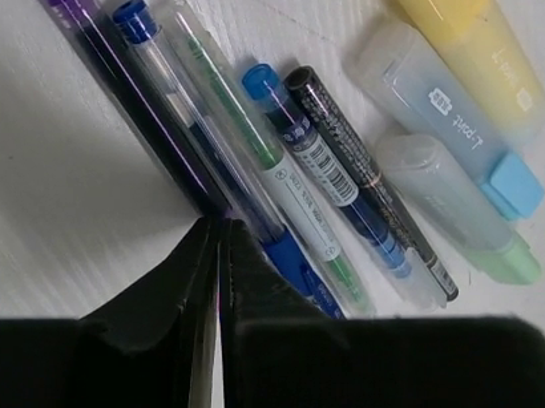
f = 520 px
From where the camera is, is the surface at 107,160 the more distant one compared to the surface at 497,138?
No.

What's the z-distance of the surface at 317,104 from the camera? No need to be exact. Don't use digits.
Fifteen centimetres.

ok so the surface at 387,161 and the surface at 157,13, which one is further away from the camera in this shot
The surface at 387,161.

